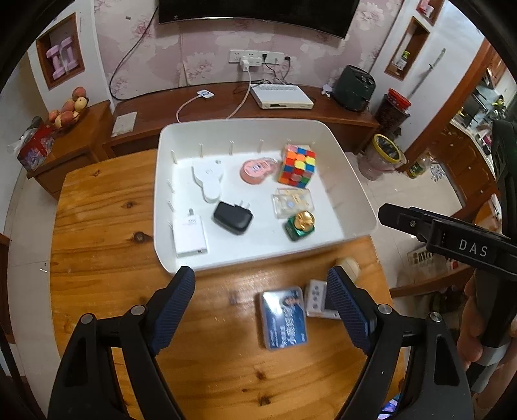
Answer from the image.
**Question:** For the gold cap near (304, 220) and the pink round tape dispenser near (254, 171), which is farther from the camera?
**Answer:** The pink round tape dispenser

